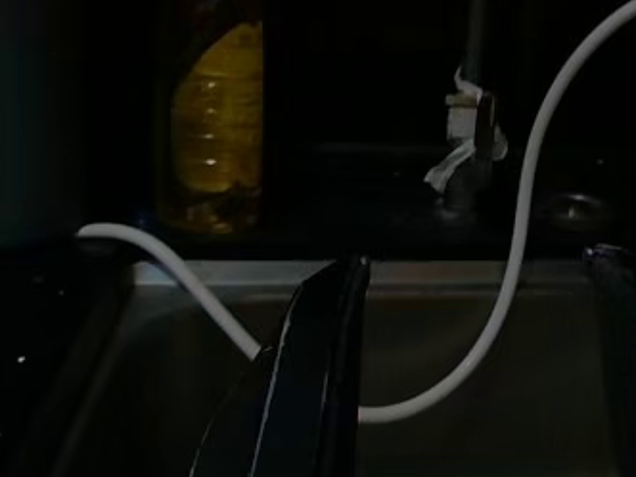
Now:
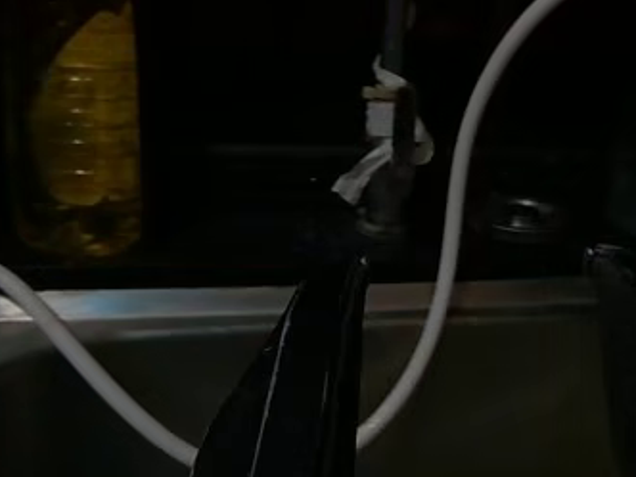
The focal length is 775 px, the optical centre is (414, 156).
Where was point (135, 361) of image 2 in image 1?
[265, 318]
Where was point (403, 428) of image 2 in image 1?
[478, 383]
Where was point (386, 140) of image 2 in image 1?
[467, 140]
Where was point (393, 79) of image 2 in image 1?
[472, 88]
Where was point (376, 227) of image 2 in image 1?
[453, 214]
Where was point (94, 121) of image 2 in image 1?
[223, 120]
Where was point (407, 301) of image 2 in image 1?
[482, 276]
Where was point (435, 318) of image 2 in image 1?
[507, 291]
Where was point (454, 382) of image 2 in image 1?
[522, 344]
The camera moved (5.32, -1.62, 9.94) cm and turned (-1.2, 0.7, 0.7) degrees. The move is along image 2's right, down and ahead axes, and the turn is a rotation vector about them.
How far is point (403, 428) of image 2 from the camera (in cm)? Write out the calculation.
In image 1: (478, 383)
Lens distortion: small
Without the rotation = (478, 383) rotated by (1.2, -0.7, -0.7) degrees = (471, 365)
Shift in x = 471 - 403 = 68 px
Pixels from centre = 471 - 414 = 57 px
Depth = (focal length · move right - pixels from centre · move ahead) / shift = (775 · 5.32 - 57 · 9.94) / 68 = (4123 - 566.58) / 68 = 3556.42 / 68 = 52.3 cm
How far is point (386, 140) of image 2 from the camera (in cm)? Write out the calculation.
In image 1: (467, 140)
Lens distortion: small
Without the rotation = (467, 140) rotated by (1.2, -0.7, -0.7) degrees = (457, 123)
Shift in x = 457 - 386 = 71 px
Pixels from centre = 457 - 414 = 43 px
Depth = (focal length · move right - pixels from centre · move ahead) / shift = (775 · 5.32 - 43 · 9.94) / 71 = (4123 - 427.42) / 71 = 3695.58 / 71 = 52.1 cm
